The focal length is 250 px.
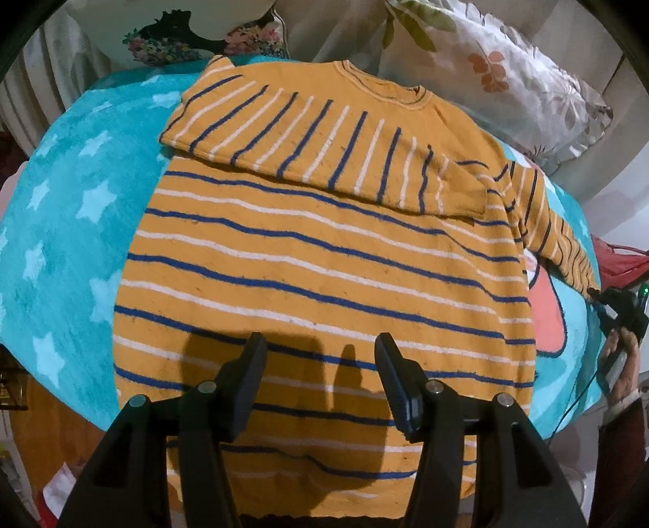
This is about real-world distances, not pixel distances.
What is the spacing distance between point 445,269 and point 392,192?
8.0 centimetres

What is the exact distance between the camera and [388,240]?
0.636ft

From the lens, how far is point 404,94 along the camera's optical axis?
11.26 inches

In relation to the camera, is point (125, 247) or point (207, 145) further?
point (207, 145)

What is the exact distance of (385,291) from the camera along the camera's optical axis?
0.179 metres

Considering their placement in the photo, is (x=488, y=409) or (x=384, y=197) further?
(x=384, y=197)

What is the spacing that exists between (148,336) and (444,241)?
9.63 inches

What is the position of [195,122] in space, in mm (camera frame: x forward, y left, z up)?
(179, 116, 138)

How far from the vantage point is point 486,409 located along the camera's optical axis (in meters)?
0.063

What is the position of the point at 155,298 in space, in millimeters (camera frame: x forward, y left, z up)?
(143, 113, -18)

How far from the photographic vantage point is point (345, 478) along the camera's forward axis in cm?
11.4

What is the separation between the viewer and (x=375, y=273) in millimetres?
182

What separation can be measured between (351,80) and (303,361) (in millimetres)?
345

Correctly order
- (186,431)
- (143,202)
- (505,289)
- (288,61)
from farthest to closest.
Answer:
(288,61)
(505,289)
(143,202)
(186,431)

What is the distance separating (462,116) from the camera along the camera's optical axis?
276 millimetres

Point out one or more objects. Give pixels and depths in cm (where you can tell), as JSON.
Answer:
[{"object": "orange striped sweater", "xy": [308, 276], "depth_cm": 17.0}, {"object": "turquoise star-print blanket", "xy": [69, 228]}]

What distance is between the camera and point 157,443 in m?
0.051

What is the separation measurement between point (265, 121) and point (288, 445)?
262 millimetres
